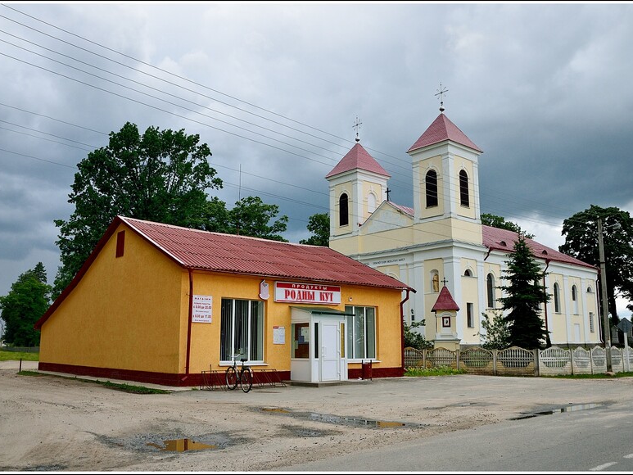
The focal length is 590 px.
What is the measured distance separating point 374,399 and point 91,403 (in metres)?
7.35

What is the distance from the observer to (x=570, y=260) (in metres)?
54.8

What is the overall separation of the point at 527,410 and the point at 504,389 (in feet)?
20.6

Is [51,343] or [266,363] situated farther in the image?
[51,343]

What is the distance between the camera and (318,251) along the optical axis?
98.1 ft

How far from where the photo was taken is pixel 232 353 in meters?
20.3

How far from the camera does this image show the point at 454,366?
29563 millimetres

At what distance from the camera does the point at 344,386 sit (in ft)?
69.2

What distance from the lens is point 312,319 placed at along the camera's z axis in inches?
843

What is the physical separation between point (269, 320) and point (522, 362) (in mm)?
13211

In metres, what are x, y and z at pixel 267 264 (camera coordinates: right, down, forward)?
(-1.87, 1.05, 22.61)

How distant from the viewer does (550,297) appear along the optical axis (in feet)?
113

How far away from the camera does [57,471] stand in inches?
295

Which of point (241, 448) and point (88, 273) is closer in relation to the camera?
point (241, 448)

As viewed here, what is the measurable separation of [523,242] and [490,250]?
8.51 metres

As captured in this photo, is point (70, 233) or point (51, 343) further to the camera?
point (70, 233)

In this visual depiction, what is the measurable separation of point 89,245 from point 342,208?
19.9 meters

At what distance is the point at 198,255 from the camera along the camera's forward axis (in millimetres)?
20741

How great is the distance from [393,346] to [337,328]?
15.4 feet

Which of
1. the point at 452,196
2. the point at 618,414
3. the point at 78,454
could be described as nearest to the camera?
the point at 78,454

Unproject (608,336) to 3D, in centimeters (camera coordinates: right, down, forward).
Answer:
(1368, 462, 2764)

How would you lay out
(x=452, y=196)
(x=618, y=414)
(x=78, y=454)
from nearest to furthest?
(x=78, y=454) < (x=618, y=414) < (x=452, y=196)

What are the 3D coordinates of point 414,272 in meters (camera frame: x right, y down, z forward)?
(6.89, 2.44, 41.50)
